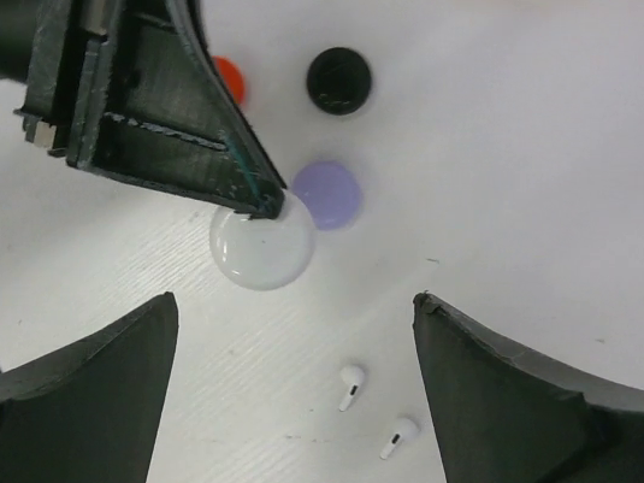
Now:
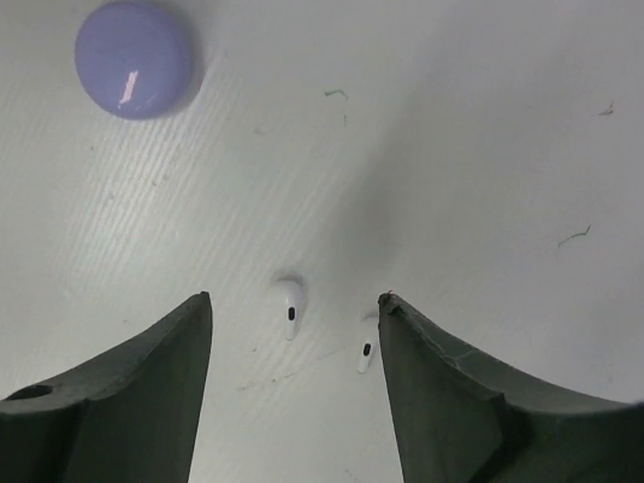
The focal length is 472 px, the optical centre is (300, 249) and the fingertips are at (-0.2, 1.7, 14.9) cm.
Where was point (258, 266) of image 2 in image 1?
[339, 351]
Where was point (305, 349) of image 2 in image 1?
[350, 423]
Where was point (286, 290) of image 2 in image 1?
[355, 373]
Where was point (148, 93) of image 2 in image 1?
[328, 216]
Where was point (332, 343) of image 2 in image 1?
[371, 426]
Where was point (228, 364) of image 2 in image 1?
[286, 414]
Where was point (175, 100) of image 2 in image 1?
[342, 224]
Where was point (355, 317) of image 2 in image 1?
[393, 413]
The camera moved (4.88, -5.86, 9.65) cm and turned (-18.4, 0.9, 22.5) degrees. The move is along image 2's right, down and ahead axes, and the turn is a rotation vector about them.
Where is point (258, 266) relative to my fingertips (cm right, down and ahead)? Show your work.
Match in image 1: (339, 351)
Lens distortion: small
With the camera's turn undone = (339, 351) rotated by (18.4, -0.9, -22.5) degrees = (337, 181)
Disparity in y = 181 - 266 = -85 px
Pixels from centre = 181 - 249 = -68 px
Depth = (focal length * move down - pixels from centre * move ahead) / disparity = (472 * (-5.86) - (-68) * 9.65) / (-85) = (-2765.92 - (-656.2)) / (-85) = -2109.72 / (-85) = 24.8 cm
Right of the camera = (x - centre x) * depth / focal length = (258 - 300) * 24.8 / 472 = -2.2 cm
Down from the camera = (y - centre y) * depth / focal length = (266 - 249) * 24.8 / 472 = 0.9 cm
Offset = (right, down, depth) - fingertips = (-2.2, 0.9, 24.8) - (-0.2, 1.7, 14.9) = (-2.0, -0.8, 9.9) cm
If I closed now, would that point be between the fingertips? no
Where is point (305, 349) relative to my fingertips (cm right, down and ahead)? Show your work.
Match in image 1: (350, 423)
Lens distortion: small
With the camera's turn undone = (350, 423) rotated by (18.4, -0.9, -22.5) degrees = (371, 239)
Disparity in y = 239 - 349 = -110 px
Pixels from centre = 239 - 249 = -10 px
Depth = (focal length * move down - pixels from centre * move ahead) / disparity = (472 * (-5.86) - (-10) * 9.65) / (-110) = (-2765.92 - (-96.5)) / (-110) = -2669.42 / (-110) = 24.3 cm
Right of the camera = (x - centre x) * depth / focal length = (305 - 300) * 24.3 / 472 = 0.3 cm
Down from the camera = (y - centre y) * depth / focal length = (349 - 249) * 24.3 / 472 = 5.1 cm
Offset = (right, down, depth) - fingertips = (0.3, 5.1, 24.3) - (-0.2, 1.7, 14.9) = (0.5, 3.4, 9.4) cm
If I closed now, would that point be between the fingertips? no
